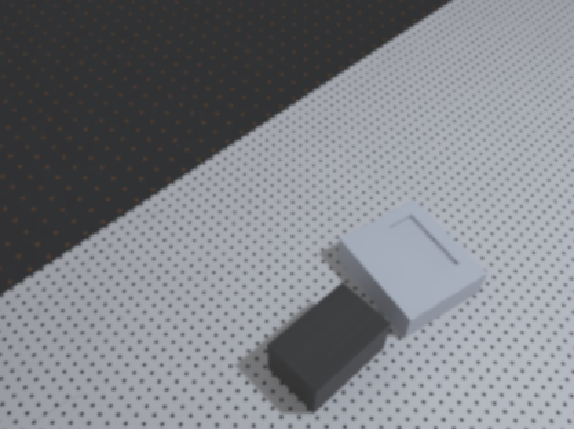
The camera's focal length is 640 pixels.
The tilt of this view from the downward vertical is 39 degrees.
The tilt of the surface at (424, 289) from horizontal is 0 degrees.
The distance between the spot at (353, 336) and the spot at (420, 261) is 9.0 centimetres.
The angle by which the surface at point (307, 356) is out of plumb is 90 degrees.
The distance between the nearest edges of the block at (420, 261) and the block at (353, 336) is 1.8 centimetres.
